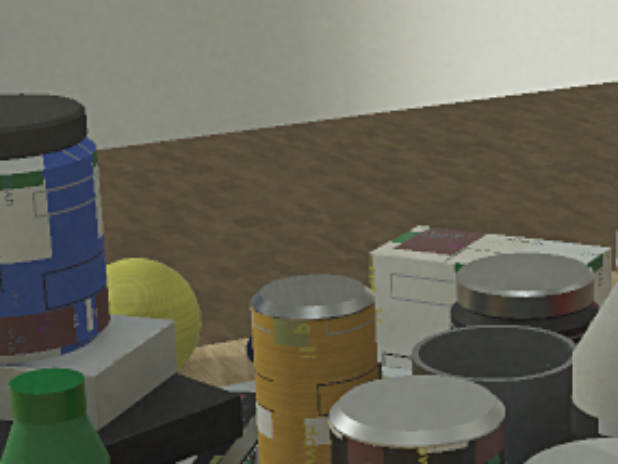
the can at (293, 404) camera distance ... 76.8 cm.
shallower of the spot at (445, 343) and the spot at (423, 319) ... The spot at (445, 343).
estimated depth of the spot at (282, 454) ... 77.7 cm.
camera depth of the spot at (178, 406) ... 86.5 cm.
